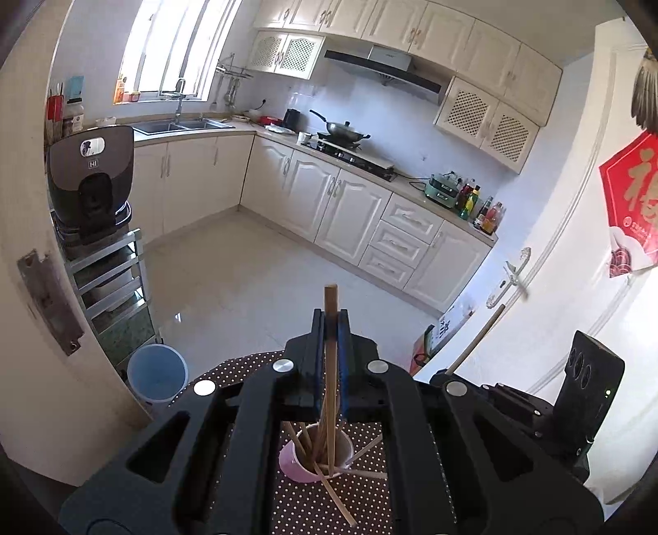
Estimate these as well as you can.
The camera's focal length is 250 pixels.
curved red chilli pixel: curved red chilli not visible
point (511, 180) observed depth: 153 cm
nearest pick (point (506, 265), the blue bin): point (506, 265)
